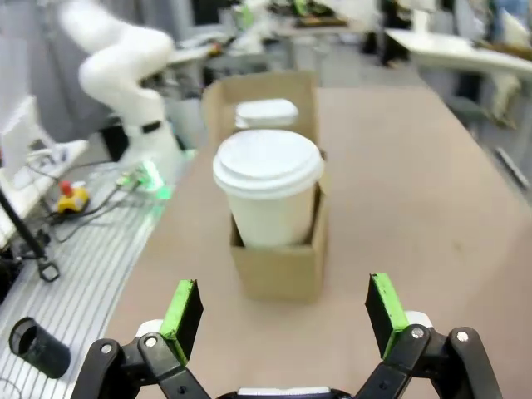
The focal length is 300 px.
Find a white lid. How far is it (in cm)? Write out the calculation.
Location: (258, 164)
Endpoints: (213, 164), (322, 164)
Apparent size = 322 - 213 = 109 px
Actual size ~ 8.9 cm
Distance from the camera = focal length * actual size / apparent size = 300 * 8.9 / 109 = 24.5 cm
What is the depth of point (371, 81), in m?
3.257
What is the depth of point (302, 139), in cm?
24.9
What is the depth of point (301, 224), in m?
0.268
